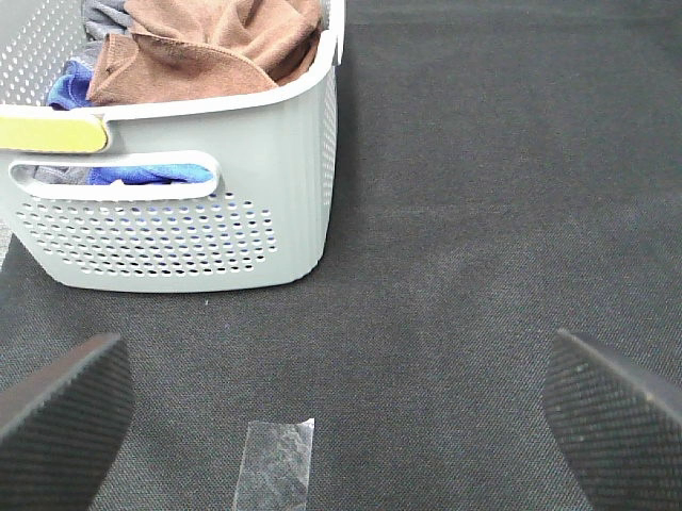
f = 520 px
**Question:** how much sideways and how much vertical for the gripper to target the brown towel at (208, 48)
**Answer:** 10.2 cm left, then 6.0 cm up.

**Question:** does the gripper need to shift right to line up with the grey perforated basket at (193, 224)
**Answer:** No.

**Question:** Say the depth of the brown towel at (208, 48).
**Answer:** 43.6 cm.

